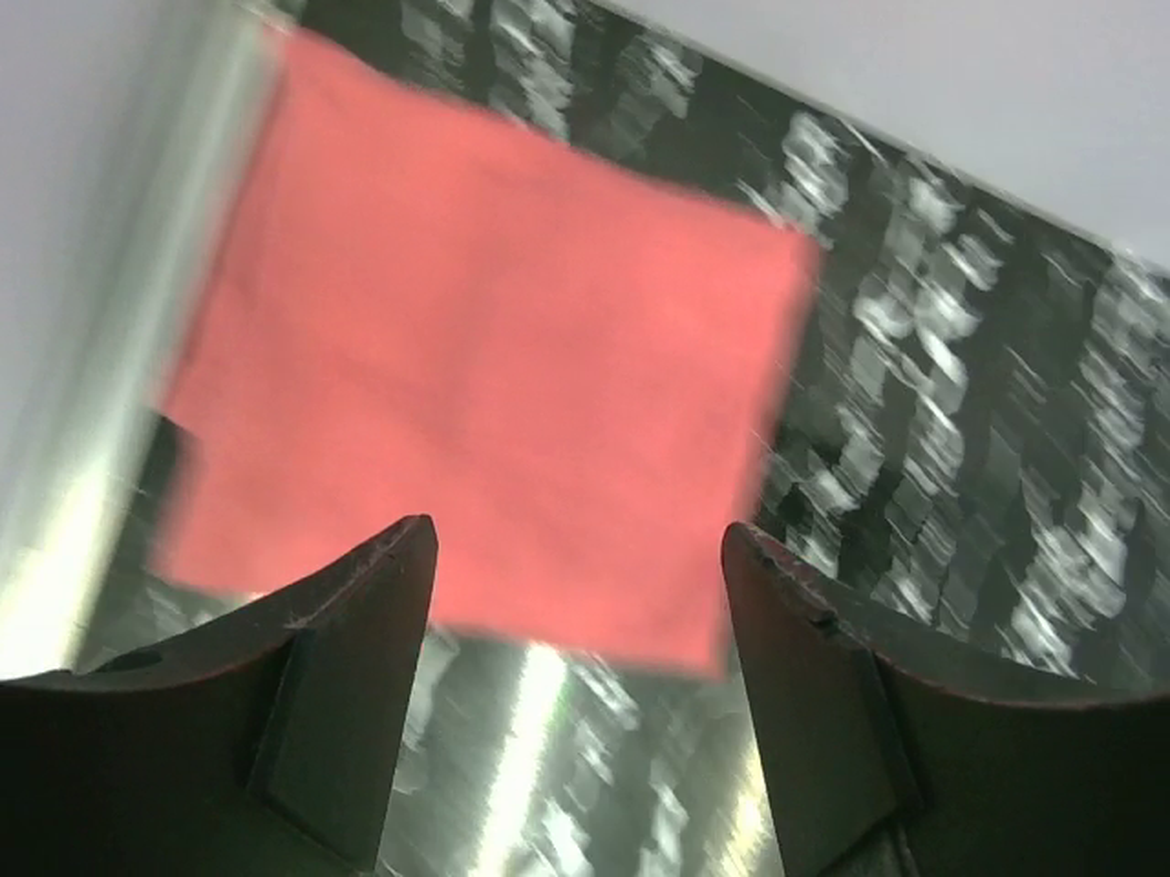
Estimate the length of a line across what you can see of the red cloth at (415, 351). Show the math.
True size: about 26.8 cm
Endpoints: (204, 299), (756, 435)
Apparent size = sqrt((756 - 204)^2 + (435 - 299)^2) = 569 px
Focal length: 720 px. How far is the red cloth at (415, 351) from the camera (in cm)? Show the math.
Distance from the camera = focal length * true size / apparent size = 720 * 26.8 / 569 = 33.9 cm
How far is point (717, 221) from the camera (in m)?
0.362
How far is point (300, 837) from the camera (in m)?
0.083
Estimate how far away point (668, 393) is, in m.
0.351
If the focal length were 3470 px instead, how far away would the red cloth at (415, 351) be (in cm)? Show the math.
Distance from the camera = focal length * true size / apparent size = 3470 * 26.8 / 569 = 163.4 cm
